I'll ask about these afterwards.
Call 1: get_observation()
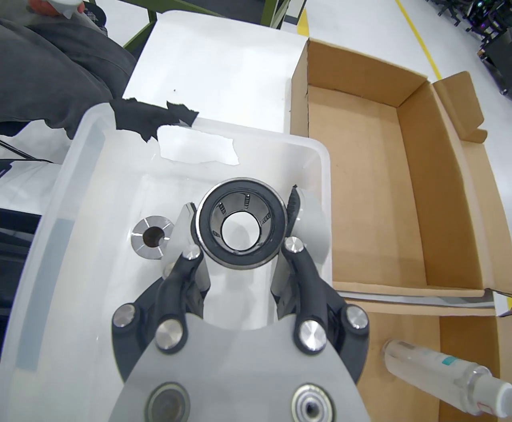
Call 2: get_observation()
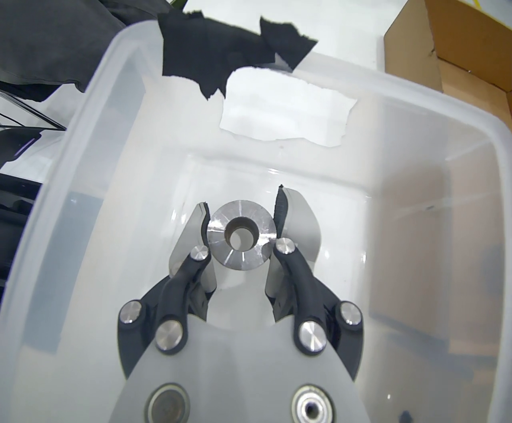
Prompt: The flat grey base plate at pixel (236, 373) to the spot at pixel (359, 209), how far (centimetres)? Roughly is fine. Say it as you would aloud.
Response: sixteen centimetres

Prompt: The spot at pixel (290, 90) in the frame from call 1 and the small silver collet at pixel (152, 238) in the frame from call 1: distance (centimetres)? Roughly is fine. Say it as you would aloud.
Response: thirty-one centimetres

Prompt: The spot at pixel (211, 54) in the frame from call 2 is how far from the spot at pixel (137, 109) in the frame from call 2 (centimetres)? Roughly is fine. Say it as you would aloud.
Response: five centimetres

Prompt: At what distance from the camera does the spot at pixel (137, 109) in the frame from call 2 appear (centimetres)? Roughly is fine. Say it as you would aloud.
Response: ten centimetres

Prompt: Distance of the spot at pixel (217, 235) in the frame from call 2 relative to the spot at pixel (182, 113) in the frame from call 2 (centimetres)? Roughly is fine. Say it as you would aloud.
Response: nine centimetres

